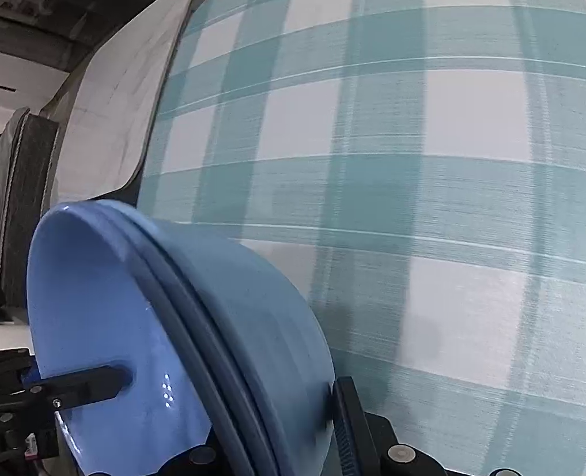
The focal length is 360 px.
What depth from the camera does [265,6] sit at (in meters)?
0.361

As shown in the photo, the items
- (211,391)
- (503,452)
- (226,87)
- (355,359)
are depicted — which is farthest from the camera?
(226,87)

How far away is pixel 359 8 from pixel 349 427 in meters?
0.344

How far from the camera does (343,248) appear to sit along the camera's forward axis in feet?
0.833

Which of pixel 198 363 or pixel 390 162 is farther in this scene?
pixel 390 162

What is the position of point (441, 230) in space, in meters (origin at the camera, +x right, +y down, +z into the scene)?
(0.096, -0.007, 0.217)

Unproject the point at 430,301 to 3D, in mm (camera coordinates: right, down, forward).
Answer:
(88, 38, 213)

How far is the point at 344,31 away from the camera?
0.290 metres

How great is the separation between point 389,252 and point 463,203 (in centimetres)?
6.1

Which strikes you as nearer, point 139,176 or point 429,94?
point 429,94

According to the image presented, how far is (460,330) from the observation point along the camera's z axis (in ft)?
0.650

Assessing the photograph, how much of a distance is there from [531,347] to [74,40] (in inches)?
108.35

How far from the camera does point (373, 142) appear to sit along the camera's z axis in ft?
0.838

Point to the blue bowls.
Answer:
[246, 318]

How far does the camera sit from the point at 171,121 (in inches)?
16.22

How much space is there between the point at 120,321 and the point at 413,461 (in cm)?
16.0

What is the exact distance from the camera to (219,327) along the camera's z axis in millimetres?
72

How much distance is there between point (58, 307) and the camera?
0.490ft

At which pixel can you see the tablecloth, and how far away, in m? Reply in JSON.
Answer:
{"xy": [511, 190], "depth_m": 0.195}
